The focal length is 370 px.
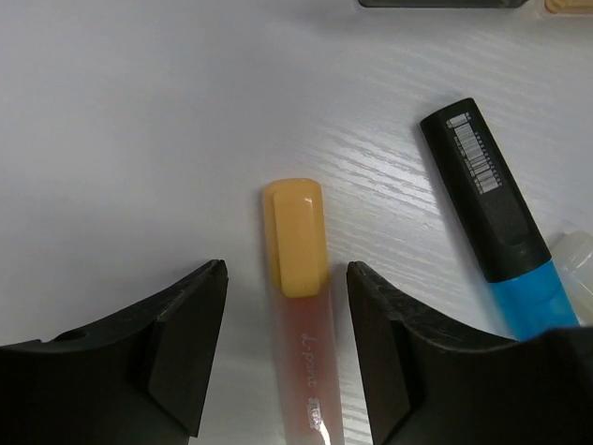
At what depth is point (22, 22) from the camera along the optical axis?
146 mm

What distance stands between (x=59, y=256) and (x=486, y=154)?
0.175m

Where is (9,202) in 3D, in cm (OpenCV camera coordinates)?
(-11.4, -0.8, 14.5)

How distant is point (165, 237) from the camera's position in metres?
0.148

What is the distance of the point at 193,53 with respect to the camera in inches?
5.91

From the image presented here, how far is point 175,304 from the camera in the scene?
9.7cm

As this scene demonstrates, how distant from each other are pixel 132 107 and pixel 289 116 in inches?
2.50

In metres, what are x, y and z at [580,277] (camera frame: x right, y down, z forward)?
(0.117, 0.023, 0.149)

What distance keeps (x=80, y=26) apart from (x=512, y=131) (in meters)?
0.186

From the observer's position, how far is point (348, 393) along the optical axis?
0.151 metres

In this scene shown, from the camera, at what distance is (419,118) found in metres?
0.155

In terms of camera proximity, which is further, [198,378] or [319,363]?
[319,363]

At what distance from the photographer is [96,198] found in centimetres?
14.7

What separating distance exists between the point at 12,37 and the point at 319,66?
0.123 m

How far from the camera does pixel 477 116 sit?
0.145 meters

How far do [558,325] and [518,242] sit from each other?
3.8 cm

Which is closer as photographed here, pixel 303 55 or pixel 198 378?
pixel 198 378

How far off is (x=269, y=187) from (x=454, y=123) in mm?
78

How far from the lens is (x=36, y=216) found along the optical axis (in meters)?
0.145

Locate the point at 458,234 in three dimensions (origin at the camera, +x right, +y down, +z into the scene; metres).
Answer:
(0.069, 0.005, 0.155)
